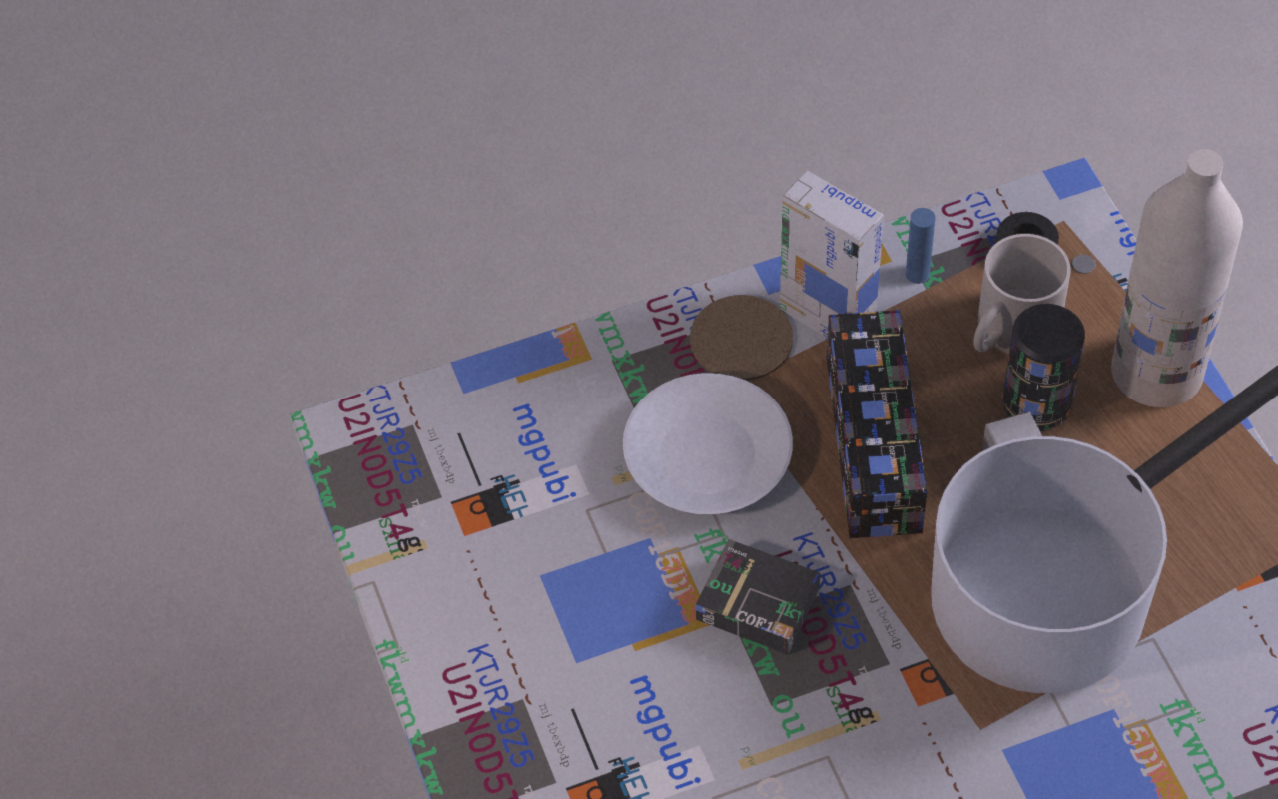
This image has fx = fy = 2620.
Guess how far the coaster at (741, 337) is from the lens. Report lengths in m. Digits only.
2.55
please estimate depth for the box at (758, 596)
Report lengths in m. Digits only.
2.35
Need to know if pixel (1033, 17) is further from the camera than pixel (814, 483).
yep
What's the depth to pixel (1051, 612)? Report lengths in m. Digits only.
2.37
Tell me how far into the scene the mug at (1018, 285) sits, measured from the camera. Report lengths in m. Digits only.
2.57
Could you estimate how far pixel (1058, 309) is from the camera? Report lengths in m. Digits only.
2.41
